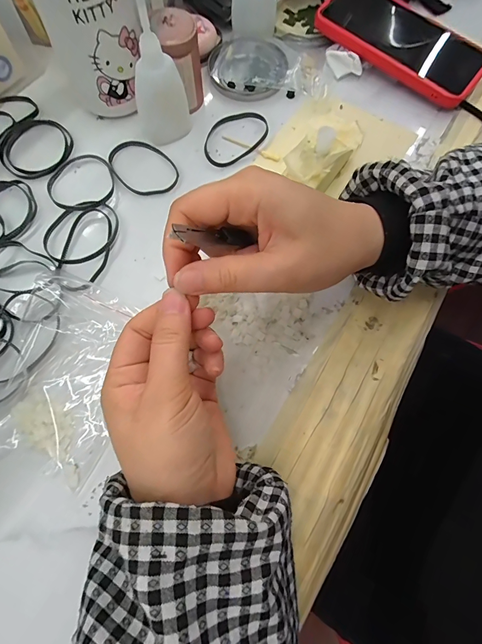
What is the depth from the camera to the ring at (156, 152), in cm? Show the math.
Edge pixels: (111, 169), (178, 169)
Physical size parallel to the image plane ≈ 6.0 cm
Apparent size = 178 − 111 = 67 px
Focal length ≈ 340 px
Depth = focal length × physical size / apparent size = 340 × 6.0 / 67 = 30.4 cm
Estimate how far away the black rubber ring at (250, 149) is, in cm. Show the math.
Edge pixels: (205, 156), (265, 118)
Physical size parallel to the image plane ≈ 6.6 cm
Apparent size = √((265 − 205)² + (156 − 118)²) = 71 px
Depth = focal length × physical size / apparent size = 340 × 6.6 / 71 = 31.6 cm
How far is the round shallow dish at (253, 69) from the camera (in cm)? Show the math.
Edge pixels: (207, 67), (288, 67)
Physical size parallel to the image plane ≈ 8.2 cm
Apparent size = 288 − 207 = 81 px
Depth = focal length × physical size / apparent size = 340 × 8.2 / 81 = 34.4 cm
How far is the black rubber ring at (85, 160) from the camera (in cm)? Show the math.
Edge pixels: (47, 183), (115, 183)
Physical size parallel to the image plane ≈ 5.9 cm
Apparent size = 115 − 47 = 68 px
Depth = focal length × physical size / apparent size = 340 × 5.9 / 68 = 29.5 cm
